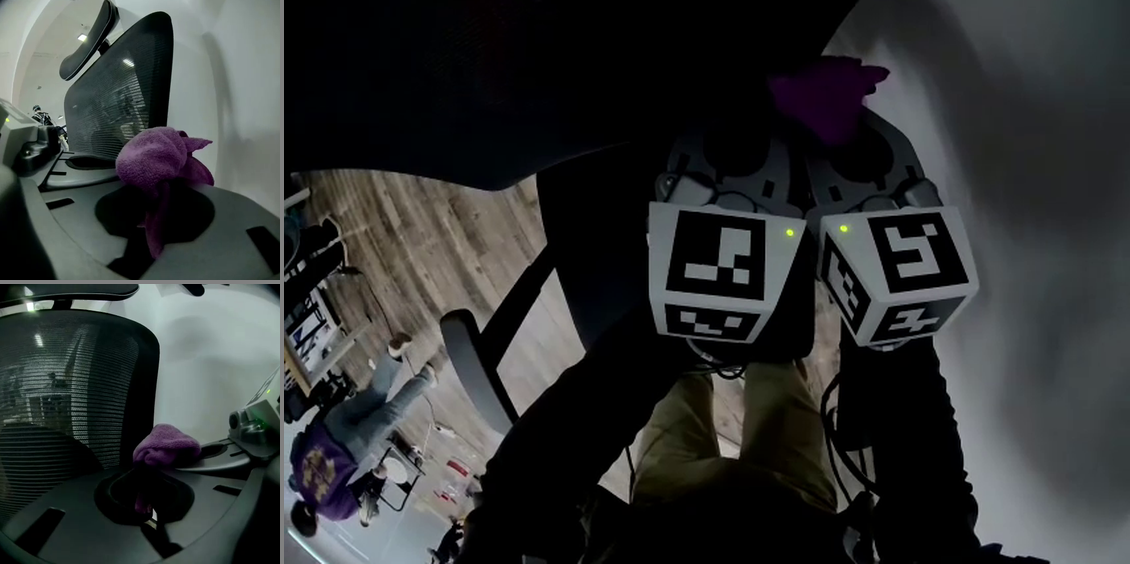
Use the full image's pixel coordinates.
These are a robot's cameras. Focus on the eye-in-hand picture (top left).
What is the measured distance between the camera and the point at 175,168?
0.245 ft

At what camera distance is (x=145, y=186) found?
67 mm

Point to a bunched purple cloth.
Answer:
[157,156]

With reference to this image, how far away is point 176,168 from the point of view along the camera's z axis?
7.5 cm

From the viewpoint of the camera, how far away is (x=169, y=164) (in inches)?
2.94
